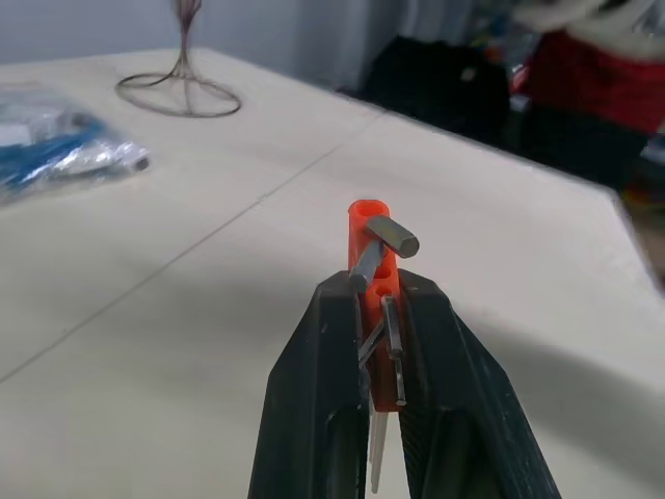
The camera's distance to the point at (124,114) comes out to 0.45 metres.
Along the camera's viewing axis, the point at (235,217) is 0.34 metres out.
From where the picture was taken, the point at (637,105) is about 0.84 metres away.
The z-distance from the camera to the point at (391,266) is 0.09 metres.
